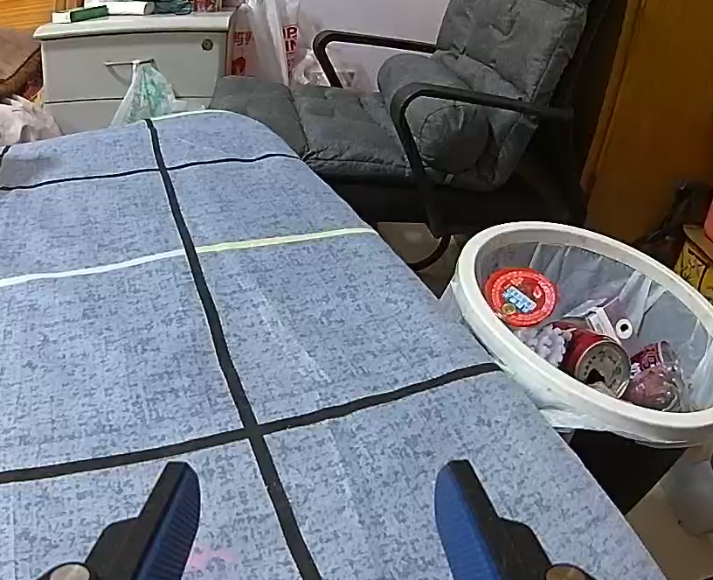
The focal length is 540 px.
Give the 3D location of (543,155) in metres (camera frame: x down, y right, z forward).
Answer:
(-0.220, 0.303, 0.819)

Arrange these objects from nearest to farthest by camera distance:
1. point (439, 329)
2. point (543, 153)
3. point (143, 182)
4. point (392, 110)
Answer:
point (439, 329) → point (143, 182) → point (392, 110) → point (543, 153)

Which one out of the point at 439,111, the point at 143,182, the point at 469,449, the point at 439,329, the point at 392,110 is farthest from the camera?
the point at 439,111

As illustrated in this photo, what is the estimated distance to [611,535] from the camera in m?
0.203

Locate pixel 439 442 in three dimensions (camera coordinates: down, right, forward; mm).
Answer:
(69, 39, 238)

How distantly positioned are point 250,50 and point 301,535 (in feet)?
4.048

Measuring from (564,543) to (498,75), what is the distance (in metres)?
0.732

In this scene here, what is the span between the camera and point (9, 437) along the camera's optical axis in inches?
7.73

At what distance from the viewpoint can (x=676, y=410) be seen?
35.8 centimetres

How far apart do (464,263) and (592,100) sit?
57.0cm

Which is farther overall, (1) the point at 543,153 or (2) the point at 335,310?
(1) the point at 543,153

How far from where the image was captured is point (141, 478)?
0.197 meters

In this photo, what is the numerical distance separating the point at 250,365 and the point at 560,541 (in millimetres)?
170

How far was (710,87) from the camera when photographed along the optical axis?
725mm

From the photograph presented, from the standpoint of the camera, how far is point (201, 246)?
1.134 feet

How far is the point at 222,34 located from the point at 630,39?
728 mm

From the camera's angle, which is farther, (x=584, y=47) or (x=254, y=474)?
(x=584, y=47)

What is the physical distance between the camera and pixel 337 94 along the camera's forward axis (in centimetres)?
96.3

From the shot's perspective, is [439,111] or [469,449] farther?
[439,111]

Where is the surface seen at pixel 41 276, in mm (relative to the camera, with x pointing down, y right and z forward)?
(-11, -197, 296)

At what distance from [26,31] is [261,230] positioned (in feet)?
3.703

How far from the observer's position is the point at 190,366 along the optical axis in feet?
0.841

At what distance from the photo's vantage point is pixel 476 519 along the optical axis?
0.093 m
